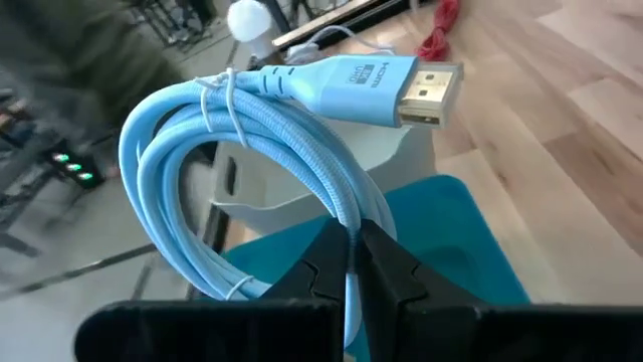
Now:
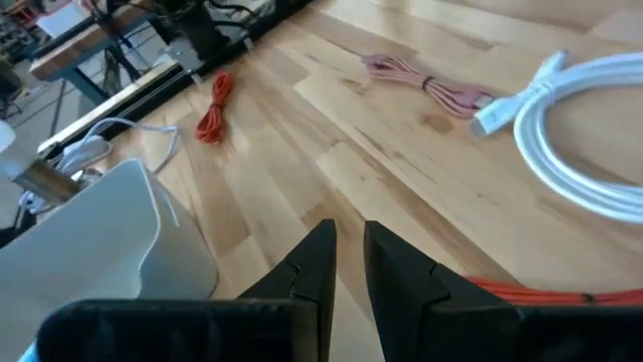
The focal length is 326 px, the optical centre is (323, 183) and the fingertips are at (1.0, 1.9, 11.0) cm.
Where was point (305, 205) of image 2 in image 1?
[550, 133]
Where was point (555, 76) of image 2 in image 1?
out of view
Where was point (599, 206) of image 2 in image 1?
out of view
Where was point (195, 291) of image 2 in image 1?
[419, 178]
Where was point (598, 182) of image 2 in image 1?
out of view
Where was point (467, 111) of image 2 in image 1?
out of view
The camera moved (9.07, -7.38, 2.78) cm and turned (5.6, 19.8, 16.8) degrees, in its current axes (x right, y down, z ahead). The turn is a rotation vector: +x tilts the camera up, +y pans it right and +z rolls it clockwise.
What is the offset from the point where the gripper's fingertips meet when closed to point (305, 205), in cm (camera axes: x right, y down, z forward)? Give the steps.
Same point in image 1: (550, 133)
Lens distortion: small
Corrected for the turn = (550, 133) rotated by (-5.6, -19.8, -16.8) degrees = (395, 131)
Shift in x = 395 - 305 = 90 px
Pixels from centre = 395 - 323 = 72 px
Depth = (focal length · move right - pixels from centre · move ahead) / shift = (326 · 9.07 - 72 · 2.78) / 90 = (2956.82 - 200.16) / 90 = 2756.66 / 90 = 30.6 cm
Right of the camera = (x - centre x) · depth / focal length = (305 - 323) · 30.6 / 326 = -1.7 cm
Down from the camera = (y - centre y) · depth / focal length = (205 - 183) · 30.6 / 326 = 2.1 cm
From the fingertips = (right, down, depth) - fingertips = (-1.7, 2.1, 30.6) - (1.0, 1.9, 11.0) = (-2.7, 0.2, 19.6) cm
Would the fingertips close on that exact spot? no
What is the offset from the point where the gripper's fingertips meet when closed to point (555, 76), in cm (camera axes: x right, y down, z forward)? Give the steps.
Same point in image 1: out of view, so can't triangulate
Estimated depth ≈ 25.3 cm
Right of the camera ≈ 18.2 cm
Down from the camera ≈ -8.4 cm
From the fingertips = (right, down, depth) - fingertips = (18.2, -8.4, 25.3) - (1.0, 1.9, 11.0) = (17.2, -10.3, 14.3) cm
Would the fingertips close on that exact spot? no
